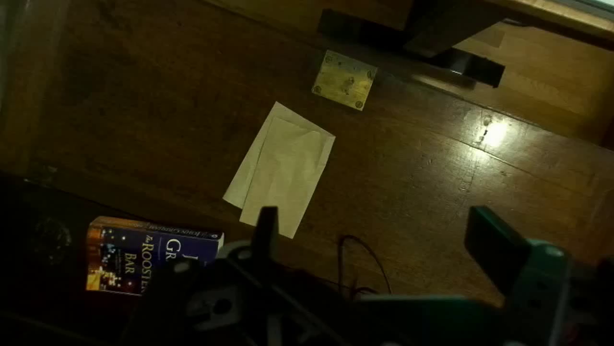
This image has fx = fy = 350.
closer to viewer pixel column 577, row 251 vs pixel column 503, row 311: pixel column 503, row 311
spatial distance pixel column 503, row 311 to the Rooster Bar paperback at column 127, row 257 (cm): 54.0
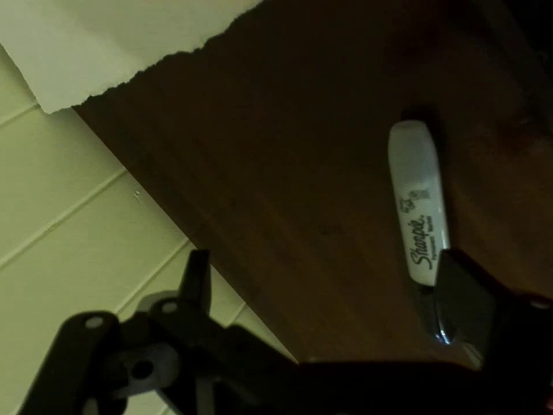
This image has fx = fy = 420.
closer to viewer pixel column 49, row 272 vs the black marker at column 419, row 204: black marker at column 419, row 204
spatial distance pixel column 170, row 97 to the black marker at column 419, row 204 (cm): 15.9
